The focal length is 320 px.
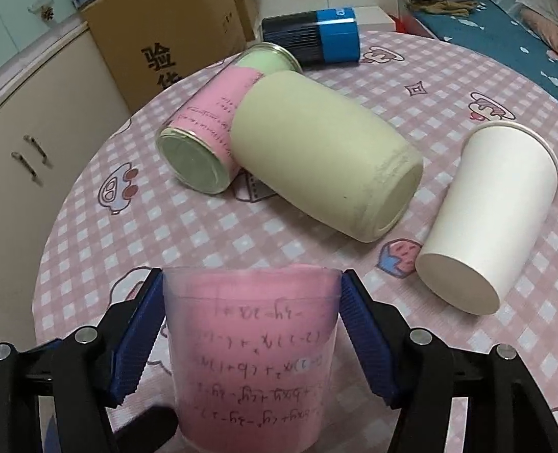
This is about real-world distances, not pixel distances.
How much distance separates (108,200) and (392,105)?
28.2 centimetres

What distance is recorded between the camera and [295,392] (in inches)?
3.57

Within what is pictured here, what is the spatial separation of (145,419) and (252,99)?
0.569ft

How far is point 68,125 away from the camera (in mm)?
769

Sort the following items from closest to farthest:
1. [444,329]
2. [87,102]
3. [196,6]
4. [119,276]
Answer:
[444,329]
[119,276]
[196,6]
[87,102]

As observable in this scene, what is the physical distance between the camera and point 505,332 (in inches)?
5.44

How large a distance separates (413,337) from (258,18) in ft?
5.481

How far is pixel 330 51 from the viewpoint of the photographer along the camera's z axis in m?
0.303

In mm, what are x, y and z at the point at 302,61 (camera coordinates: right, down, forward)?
(30, -184, 321)

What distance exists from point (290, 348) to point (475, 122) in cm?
26.2

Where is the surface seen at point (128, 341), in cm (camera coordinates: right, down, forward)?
(-3.9, 3.2, 7.4)

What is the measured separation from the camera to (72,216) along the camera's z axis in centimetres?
26.2

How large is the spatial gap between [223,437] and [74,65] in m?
1.086

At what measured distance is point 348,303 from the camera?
0.349 feet

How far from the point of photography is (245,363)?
0.086 metres

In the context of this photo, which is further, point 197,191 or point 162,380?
point 197,191

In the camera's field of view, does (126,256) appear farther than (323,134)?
Yes

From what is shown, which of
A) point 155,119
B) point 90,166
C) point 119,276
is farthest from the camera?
point 155,119

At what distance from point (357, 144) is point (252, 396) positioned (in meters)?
0.122

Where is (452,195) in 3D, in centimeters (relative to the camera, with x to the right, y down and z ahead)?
(9.1, -1.4, 14.7)

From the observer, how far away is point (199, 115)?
0.199 m

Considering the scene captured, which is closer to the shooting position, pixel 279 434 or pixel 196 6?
pixel 279 434

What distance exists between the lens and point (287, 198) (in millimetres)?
193
